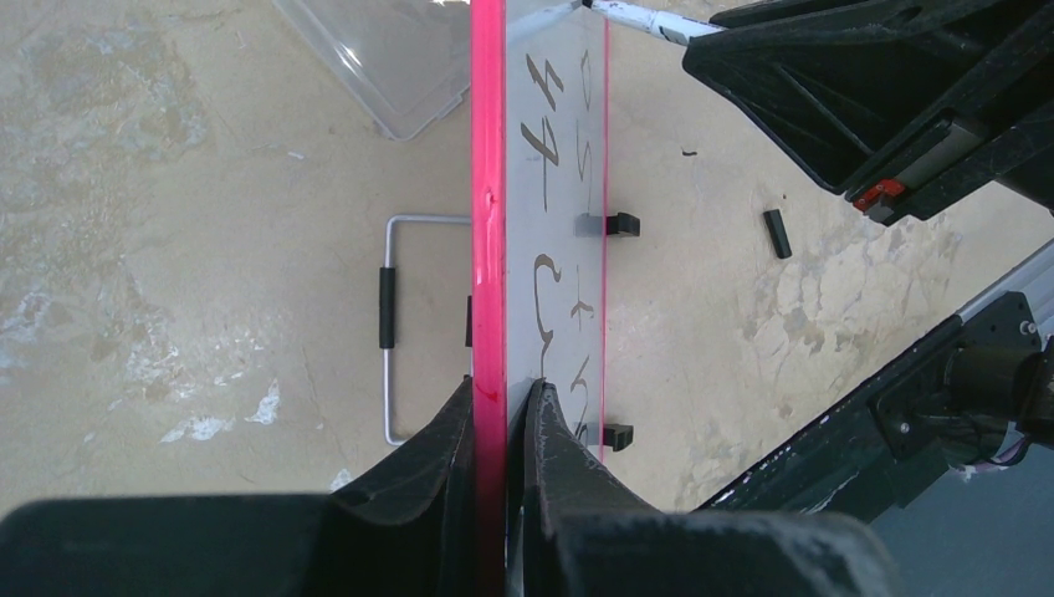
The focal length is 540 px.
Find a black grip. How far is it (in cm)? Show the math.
Pixel: (385, 270)
Edge pixels: (387, 268), (387, 348)
Span in pixels = 348 − 268 = 80 px
True span ≈ 5.3 cm
Distance = focal length × true span / span in pixels = 540 × 5.3 / 80 = 35.8 cm
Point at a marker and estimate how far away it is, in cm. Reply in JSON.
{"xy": [668, 25], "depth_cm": 21.1}
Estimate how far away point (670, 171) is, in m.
0.404
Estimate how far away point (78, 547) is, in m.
0.033
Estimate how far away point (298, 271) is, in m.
0.335
